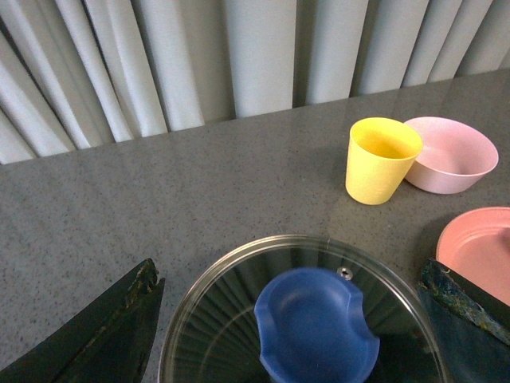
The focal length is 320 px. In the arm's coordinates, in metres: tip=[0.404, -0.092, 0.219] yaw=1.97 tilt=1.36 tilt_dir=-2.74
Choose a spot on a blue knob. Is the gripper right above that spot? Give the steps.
Blue knob: at (315, 327)
Where the gripper would land: (273, 346)
Error right in the picture ≈ 0.023 m
Error up in the picture ≈ 0.012 m
Picture right, in the arm's axes = (cos(yaw), sin(yaw)) = (cos(1.97), sin(1.97)) = (-0.389, 0.921)
Picture up, in the arm's axes = (-sin(yaw), cos(yaw)) = (-0.921, -0.389)
Move = error right * picture right + error up * picture up = 0.023 * (-0.389, 0.921) + 0.012 * (-0.921, -0.389) = (-0.020, 0.017) m
Target = tip + move = (0.404, -0.092) + (-0.020, 0.017) = (0.384, -0.075) m
Distance to move = sqrt((-0.020)^2 + 0.017^2) = 0.026 m
Lined up (within 0.02 m)? 0.026 >= 0.02, so no
